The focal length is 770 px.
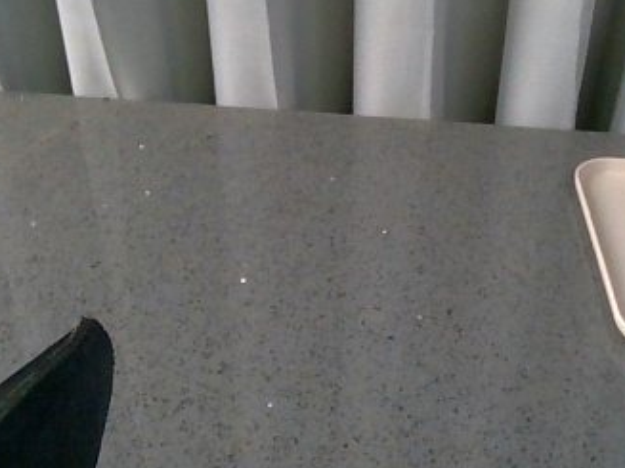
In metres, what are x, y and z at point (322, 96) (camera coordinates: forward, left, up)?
(0.722, -0.010, 0.132)

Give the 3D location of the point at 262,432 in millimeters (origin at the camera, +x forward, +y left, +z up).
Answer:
(393, 25, -100)

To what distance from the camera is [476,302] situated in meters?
0.47

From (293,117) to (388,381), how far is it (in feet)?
1.10

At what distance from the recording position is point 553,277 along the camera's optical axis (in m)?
0.49

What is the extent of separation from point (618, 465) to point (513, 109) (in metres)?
0.39

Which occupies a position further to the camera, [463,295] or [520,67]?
[520,67]

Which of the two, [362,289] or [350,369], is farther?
[362,289]

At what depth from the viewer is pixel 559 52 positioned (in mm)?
630

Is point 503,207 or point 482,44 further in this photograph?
point 482,44

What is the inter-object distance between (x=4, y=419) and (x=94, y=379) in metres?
0.02

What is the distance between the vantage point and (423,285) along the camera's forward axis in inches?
19.25

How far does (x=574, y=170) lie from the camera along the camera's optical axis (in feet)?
1.99

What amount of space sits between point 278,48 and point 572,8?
251mm

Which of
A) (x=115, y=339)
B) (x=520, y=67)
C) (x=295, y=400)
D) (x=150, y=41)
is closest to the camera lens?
(x=295, y=400)

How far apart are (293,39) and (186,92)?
0.14 m

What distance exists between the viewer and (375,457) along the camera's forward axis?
1.244 ft

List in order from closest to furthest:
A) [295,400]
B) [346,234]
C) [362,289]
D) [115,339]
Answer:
[295,400] < [115,339] < [362,289] < [346,234]

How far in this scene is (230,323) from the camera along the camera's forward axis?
1.517ft

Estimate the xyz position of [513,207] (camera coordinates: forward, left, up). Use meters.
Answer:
(0.563, -0.150, 0.020)

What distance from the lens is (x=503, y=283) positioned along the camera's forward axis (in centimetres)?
49.0

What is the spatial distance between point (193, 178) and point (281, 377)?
0.754 ft

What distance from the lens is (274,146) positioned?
648 mm
